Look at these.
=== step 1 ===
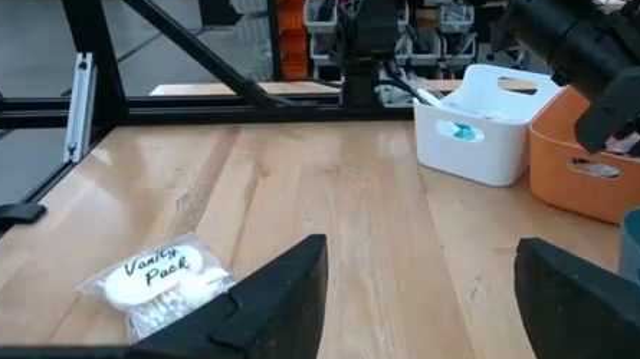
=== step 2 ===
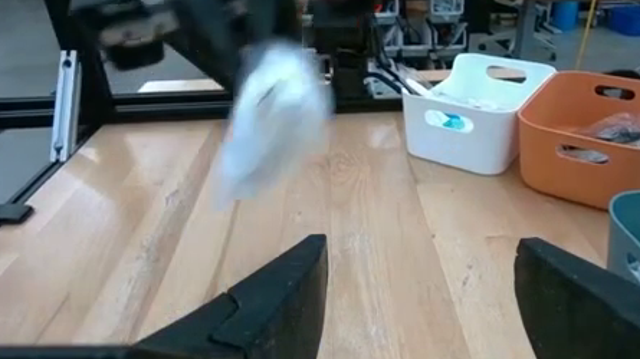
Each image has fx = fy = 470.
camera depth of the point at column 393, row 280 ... 15 inches
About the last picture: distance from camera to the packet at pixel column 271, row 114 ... 8 inches
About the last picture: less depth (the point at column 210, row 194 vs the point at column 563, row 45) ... the point at column 210, row 194
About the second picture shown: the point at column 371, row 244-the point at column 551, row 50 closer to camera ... the point at column 371, row 244
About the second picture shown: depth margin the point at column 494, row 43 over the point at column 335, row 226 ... 109 inches
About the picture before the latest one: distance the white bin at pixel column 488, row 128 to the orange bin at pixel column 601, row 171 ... 5 inches
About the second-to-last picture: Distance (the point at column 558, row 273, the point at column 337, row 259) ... 14 inches
